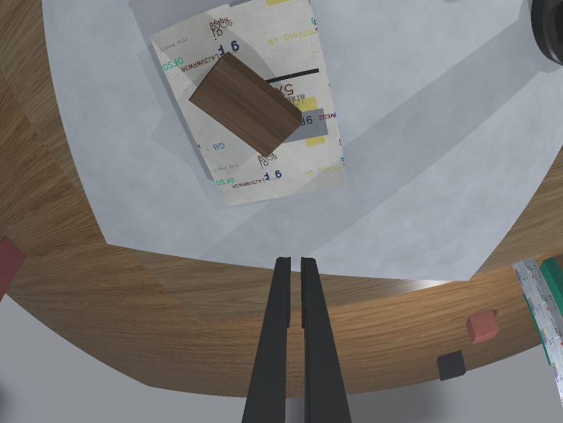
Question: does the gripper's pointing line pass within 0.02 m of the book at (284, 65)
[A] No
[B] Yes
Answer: A

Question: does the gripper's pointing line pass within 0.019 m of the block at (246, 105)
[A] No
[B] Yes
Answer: A

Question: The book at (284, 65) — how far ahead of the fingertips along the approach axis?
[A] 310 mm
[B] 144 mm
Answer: B

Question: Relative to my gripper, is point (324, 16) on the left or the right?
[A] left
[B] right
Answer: B

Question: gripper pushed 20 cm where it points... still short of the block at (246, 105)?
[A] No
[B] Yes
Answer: A

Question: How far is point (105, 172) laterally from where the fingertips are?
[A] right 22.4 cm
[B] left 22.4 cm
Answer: B

